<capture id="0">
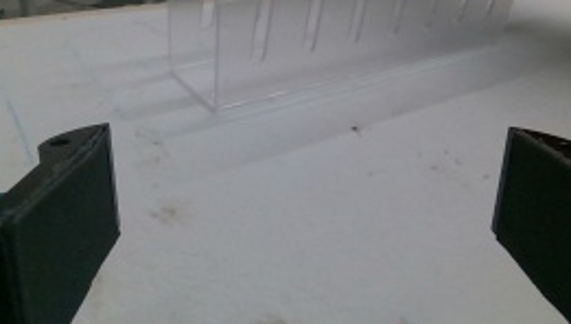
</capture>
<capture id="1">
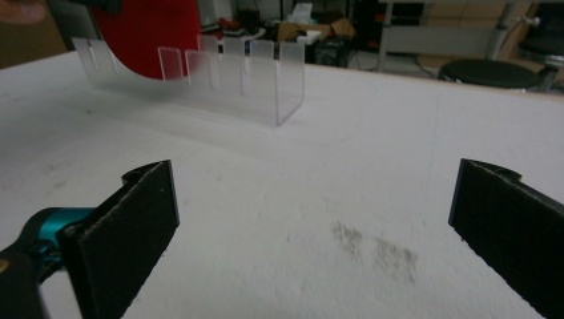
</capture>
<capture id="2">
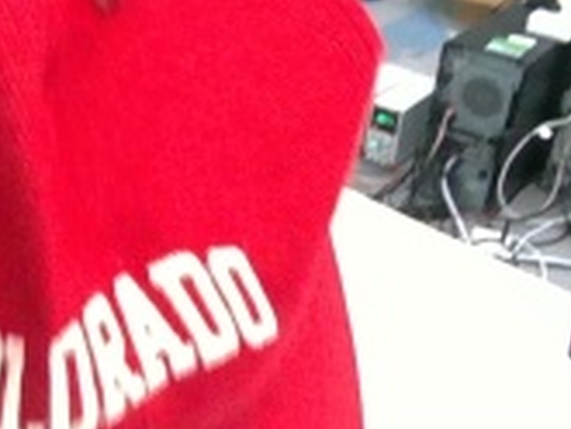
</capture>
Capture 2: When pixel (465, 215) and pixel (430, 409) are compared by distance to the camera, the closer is pixel (430, 409).
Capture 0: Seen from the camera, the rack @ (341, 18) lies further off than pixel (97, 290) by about 131 millimeters.
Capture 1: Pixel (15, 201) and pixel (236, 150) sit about 168 millimeters from each other.
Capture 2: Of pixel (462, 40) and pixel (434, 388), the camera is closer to pixel (434, 388).
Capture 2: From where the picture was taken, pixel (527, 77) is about 1553 millimeters away.
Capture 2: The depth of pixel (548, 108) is 1693 millimeters.
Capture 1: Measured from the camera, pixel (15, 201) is 213 millimeters away.
